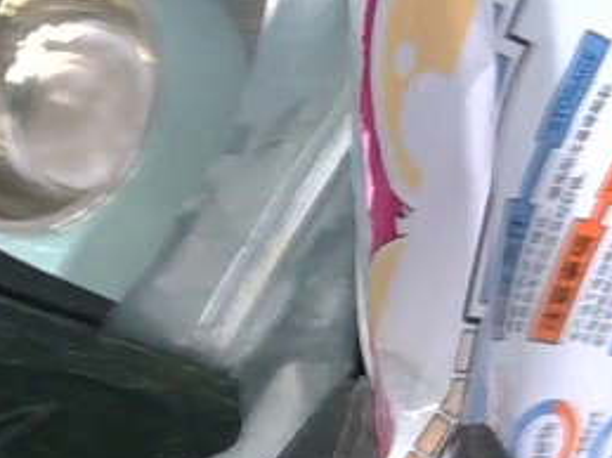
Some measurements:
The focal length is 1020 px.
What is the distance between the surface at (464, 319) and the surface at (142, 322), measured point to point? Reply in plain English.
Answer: That's roughly 0.055 m.
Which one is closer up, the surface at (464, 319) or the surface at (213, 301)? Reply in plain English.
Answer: The closer one is the surface at (464, 319).
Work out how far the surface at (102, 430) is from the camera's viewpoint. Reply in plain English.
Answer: The depth is 0.165 m.
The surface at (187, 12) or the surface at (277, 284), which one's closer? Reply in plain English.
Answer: Closer: the surface at (277, 284)
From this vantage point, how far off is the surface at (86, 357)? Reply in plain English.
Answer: Roughly 0.156 m.
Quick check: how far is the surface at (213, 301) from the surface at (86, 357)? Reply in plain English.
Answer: Just about 0.024 m.
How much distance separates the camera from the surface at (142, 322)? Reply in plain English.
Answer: The surface at (142, 322) sits about 0.171 m away.
